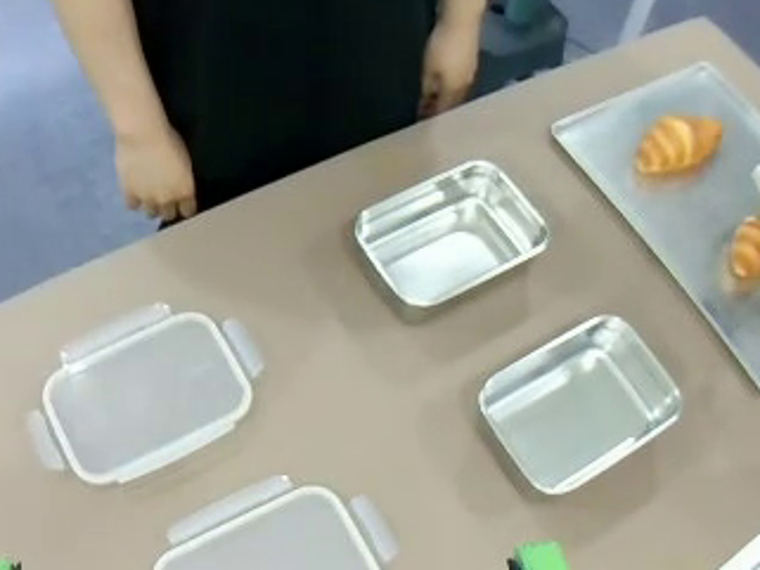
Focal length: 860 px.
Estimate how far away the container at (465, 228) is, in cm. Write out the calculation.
True size ≈ 18.0 cm
Edges: (376, 273), (522, 196)
Size in the image = √((522 - 376)² + (273 - 196)²) = 165 px
Depth = focal length × true size / size in the image = 860 × 18.0 / 165 = 93.8 cm
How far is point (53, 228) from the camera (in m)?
1.974
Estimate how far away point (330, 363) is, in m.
0.843
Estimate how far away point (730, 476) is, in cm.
78.0
